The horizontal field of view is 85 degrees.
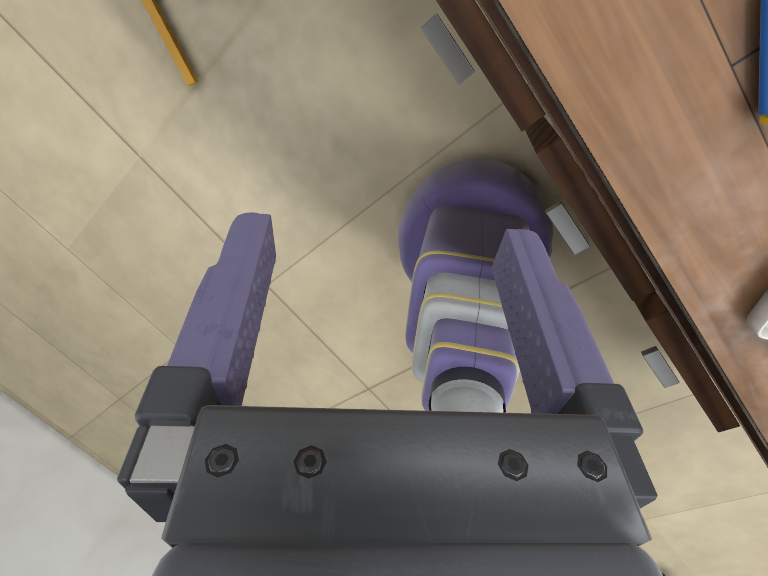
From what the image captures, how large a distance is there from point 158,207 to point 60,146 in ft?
1.233

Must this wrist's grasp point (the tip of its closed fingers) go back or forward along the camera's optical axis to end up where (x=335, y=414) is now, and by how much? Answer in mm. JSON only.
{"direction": "back", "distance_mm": 61}

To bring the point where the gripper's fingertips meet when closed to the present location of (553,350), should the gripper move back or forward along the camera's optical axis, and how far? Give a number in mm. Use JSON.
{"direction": "back", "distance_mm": 34}

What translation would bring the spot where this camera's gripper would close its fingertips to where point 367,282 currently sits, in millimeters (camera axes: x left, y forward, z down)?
(60, 1361, -5)

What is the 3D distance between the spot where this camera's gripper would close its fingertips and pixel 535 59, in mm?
377

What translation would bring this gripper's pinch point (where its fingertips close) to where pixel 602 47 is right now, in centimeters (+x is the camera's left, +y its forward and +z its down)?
(-20.3, 26.3, -21.1)

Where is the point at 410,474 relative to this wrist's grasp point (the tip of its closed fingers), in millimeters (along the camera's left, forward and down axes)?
(-3, -66, 42)

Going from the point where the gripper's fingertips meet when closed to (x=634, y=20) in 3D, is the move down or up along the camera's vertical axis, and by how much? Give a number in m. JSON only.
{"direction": "up", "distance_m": 0.227}

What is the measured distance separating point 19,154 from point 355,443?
2003 mm

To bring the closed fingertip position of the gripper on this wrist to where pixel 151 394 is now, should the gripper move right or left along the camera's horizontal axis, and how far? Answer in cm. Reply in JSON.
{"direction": "left", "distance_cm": 4.4}

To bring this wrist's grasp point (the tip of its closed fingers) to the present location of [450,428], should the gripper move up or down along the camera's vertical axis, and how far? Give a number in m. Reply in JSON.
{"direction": "down", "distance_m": 0.037}

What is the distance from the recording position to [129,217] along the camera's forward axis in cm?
155.0

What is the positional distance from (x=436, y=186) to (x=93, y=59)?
1.121 meters

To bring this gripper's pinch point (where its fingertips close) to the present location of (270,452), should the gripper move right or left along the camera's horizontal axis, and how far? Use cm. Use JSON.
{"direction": "left", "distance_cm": 1.9}

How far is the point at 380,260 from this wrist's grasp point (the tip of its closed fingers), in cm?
130.8

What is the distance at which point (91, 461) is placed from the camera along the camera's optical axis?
2.467 metres

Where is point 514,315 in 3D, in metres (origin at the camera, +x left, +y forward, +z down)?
(-0.036, 0.115, 0.008)

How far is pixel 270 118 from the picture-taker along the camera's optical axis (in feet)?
4.144

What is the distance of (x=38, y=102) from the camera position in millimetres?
1386

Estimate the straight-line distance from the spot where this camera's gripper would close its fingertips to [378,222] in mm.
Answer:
1252
